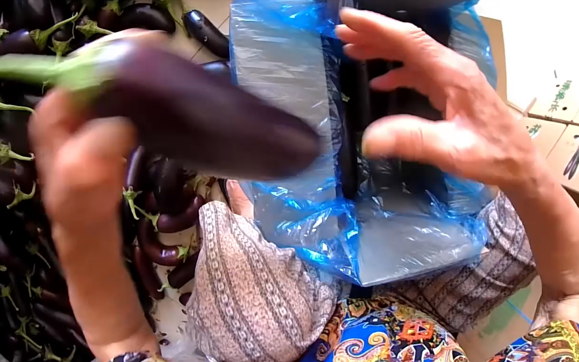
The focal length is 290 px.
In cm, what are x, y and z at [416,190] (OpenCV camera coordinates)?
(20.9, 1.6, 44.5)

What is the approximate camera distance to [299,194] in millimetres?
319

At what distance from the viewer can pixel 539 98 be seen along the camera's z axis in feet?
2.130

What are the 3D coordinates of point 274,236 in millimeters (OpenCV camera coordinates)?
(-18, 65, 338)

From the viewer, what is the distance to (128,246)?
63.7cm

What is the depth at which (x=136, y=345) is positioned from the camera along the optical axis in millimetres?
262

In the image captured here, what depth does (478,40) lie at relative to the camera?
0.299m

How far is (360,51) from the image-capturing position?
20.2 centimetres

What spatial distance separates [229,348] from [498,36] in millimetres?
494

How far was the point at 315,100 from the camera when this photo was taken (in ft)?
1.015

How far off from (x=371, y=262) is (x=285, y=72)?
22.5 cm

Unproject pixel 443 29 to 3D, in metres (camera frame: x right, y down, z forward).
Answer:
(0.207, -0.202, 0.312)

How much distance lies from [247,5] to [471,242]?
1.196ft

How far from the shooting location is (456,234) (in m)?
0.314

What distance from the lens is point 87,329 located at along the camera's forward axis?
23.1 cm
